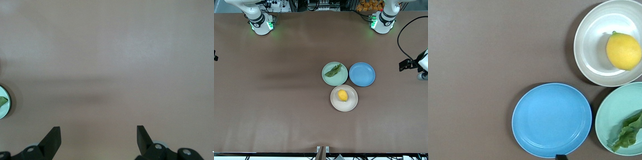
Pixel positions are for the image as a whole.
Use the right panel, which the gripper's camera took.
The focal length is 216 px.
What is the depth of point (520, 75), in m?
0.523
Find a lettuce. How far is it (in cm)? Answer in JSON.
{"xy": [634, 127], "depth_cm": 53.9}
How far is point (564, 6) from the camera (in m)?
0.488
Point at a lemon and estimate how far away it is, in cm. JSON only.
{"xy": [624, 51], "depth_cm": 45.3}
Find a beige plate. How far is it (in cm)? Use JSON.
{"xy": [587, 61], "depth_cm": 50.8}
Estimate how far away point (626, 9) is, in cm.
47.8
